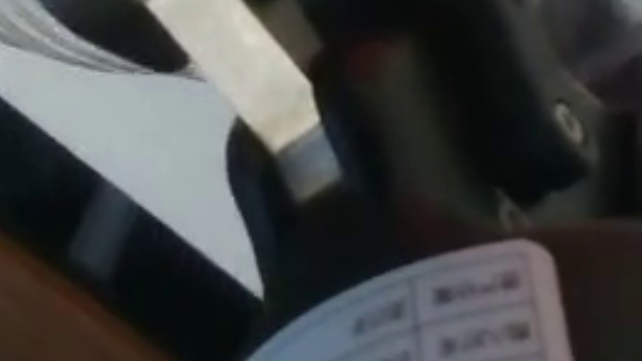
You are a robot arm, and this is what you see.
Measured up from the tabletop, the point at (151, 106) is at 0.0 inches.
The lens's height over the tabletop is 12.8 inches.
